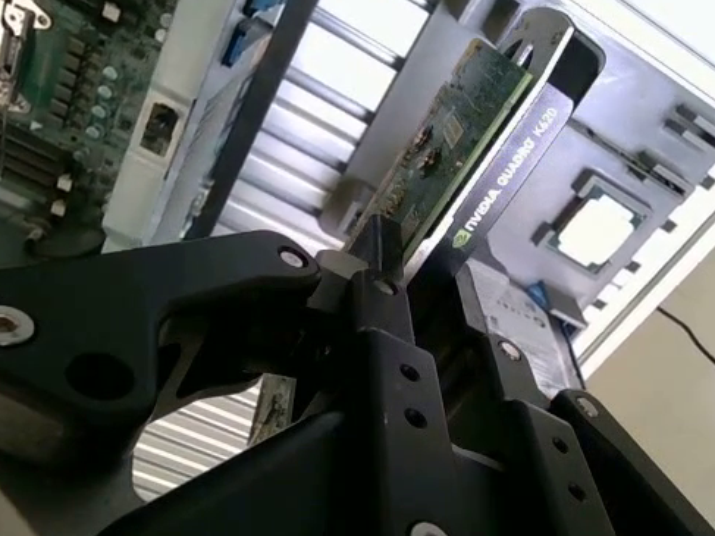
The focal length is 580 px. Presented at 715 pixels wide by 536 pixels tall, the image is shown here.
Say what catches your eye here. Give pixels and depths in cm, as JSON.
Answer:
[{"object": "gpu", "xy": [458, 140], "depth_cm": 13.3}]

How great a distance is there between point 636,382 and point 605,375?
0.329ft

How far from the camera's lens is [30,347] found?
0.218ft

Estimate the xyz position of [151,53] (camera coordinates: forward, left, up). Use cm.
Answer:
(35.3, 12.1, 12.7)

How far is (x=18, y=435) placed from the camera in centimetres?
6.3

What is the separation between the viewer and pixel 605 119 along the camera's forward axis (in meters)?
0.372

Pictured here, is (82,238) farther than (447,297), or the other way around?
(82,238)

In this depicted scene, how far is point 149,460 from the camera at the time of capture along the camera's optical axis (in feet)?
1.814

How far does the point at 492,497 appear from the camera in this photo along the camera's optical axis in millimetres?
82

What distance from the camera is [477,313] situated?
12.9 centimetres

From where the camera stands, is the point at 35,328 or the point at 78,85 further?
the point at 78,85

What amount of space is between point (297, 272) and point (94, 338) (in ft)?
0.130

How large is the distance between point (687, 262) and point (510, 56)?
1.212 feet

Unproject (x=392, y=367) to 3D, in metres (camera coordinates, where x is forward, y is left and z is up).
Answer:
(0.088, -0.005, -0.015)

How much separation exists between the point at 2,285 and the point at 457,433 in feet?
0.256

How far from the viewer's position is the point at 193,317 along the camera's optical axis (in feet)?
0.291

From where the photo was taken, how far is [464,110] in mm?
137

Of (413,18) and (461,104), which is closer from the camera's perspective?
(461,104)
